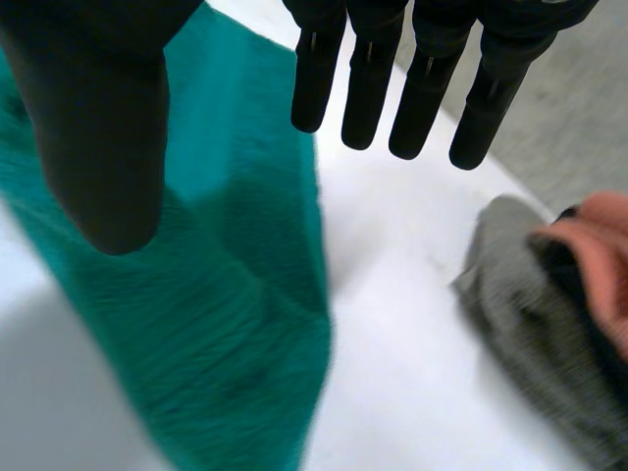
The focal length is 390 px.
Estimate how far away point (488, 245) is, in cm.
30.7
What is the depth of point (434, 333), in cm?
25.5
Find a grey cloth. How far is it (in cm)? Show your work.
Location: (522, 314)
Opposite edges: (500, 362), (581, 325)
Span in the image = sqrt((581 - 500)^2 + (362 - 325)^2) = 89 px
Real span: about 5.8 cm
Distance from the camera = focal length * real span / span in the image = 390 * 5.8 / 89 = 25.4 cm
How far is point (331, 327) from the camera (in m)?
0.209
